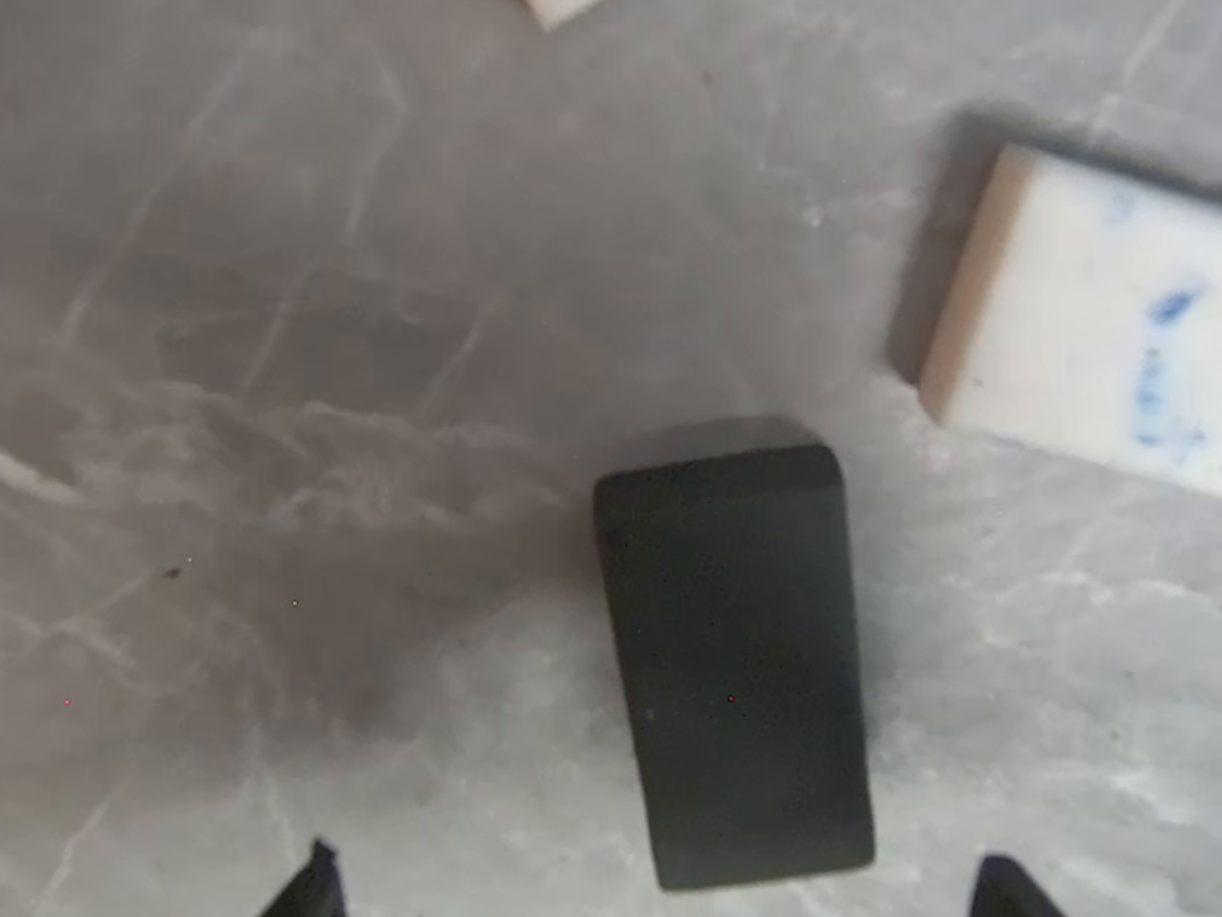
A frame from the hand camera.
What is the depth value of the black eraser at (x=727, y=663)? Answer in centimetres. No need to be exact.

about 10 centimetres

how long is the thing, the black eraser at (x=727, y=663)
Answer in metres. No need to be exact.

about 0.05 metres

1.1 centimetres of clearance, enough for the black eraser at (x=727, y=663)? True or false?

false

